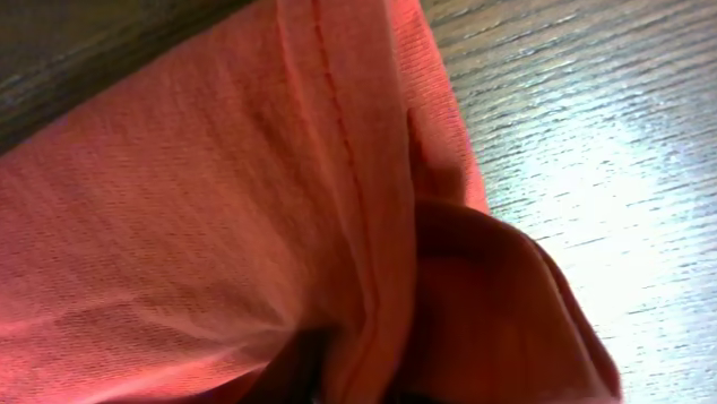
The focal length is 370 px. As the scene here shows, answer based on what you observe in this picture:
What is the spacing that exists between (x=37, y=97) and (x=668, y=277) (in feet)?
0.461

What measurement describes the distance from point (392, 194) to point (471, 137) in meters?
0.019

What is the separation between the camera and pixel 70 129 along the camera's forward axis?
6.6cm

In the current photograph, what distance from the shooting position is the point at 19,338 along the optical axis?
0.087 m

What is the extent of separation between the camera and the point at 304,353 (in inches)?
2.92

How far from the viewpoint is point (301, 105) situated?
63 mm

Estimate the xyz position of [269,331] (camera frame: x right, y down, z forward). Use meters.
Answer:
(-0.021, 0.030, 0.085)

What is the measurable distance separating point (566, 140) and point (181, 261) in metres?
0.081

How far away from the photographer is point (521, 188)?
0.248 ft

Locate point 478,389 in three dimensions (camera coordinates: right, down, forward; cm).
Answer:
(2.0, 3.1, 6.1)

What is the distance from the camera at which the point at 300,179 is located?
0.227 ft

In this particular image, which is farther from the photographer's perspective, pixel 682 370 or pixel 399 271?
pixel 682 370

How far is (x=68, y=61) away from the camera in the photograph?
0.065m

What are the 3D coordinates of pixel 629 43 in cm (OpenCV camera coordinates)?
(4.5, -2.6, 6.1)

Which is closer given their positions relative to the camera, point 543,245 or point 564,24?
point 564,24

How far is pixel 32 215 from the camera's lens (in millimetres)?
72

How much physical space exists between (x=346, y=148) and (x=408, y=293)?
0.099ft

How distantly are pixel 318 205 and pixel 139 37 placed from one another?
0.141 ft

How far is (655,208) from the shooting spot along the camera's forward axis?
77mm

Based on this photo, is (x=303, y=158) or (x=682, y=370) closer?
(x=303, y=158)

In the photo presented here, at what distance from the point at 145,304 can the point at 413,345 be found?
0.196ft
